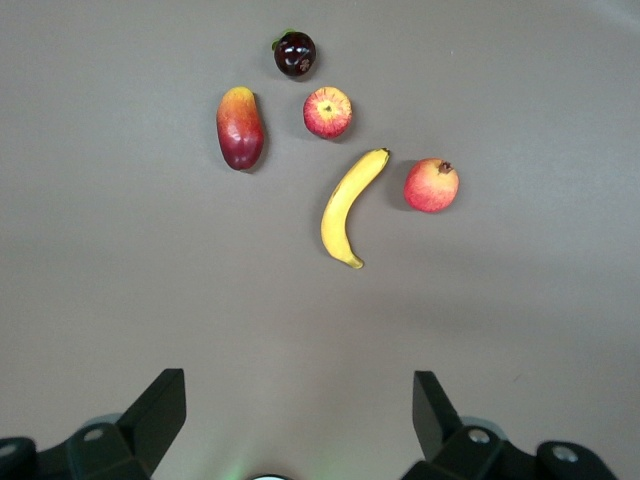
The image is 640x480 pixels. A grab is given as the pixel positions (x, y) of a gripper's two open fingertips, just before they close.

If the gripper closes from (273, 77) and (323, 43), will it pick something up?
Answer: Yes

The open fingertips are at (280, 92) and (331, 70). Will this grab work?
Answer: No

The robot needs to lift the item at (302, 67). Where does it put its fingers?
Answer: [[271, 68], [321, 46]]

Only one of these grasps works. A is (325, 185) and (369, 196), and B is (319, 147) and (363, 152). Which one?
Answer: A

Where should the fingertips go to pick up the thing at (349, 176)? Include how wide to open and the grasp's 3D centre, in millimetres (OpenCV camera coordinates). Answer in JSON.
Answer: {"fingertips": [[321, 200], [357, 207]], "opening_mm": 59, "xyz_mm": [26, -64, 616]}

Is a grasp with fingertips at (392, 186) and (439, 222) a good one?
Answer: No

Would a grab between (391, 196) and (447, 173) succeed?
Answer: No

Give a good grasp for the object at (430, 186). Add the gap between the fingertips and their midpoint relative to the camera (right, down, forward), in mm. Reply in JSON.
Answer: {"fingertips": [[426, 215], [433, 154]], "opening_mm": 90, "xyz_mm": [157, -87, 572]}

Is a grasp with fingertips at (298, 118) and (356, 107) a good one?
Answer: Yes

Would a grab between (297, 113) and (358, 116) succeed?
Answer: Yes

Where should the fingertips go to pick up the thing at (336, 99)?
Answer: [[298, 123], [357, 107]]

